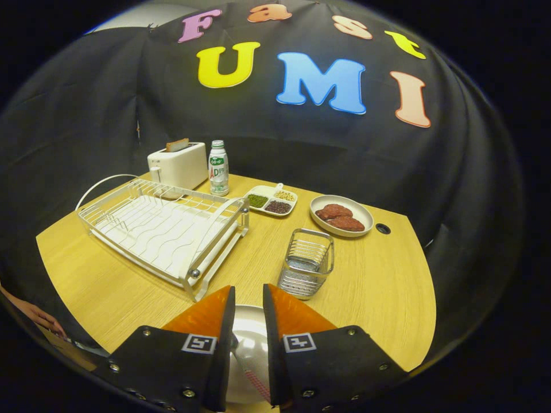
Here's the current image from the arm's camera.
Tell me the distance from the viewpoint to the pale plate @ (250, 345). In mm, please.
192 mm
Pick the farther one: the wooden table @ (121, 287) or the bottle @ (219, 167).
the bottle
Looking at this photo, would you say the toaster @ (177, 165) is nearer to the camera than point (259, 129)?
yes
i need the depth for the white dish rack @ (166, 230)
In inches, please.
15.2 in
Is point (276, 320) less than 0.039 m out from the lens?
no
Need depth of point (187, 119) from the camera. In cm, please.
70.2 cm
